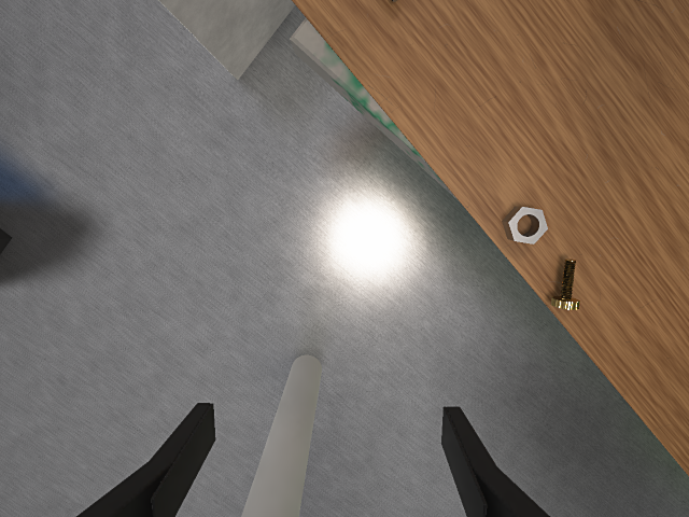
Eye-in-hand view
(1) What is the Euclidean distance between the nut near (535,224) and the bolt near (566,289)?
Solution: 41 mm
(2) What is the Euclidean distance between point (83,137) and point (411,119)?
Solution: 1170 mm
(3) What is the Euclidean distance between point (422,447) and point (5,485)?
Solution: 1313 mm
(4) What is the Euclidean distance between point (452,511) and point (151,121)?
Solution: 1457 mm
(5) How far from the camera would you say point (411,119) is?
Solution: 222 mm
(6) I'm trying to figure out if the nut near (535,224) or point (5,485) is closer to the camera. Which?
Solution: the nut near (535,224)
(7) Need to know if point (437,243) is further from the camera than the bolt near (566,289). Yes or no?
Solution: yes
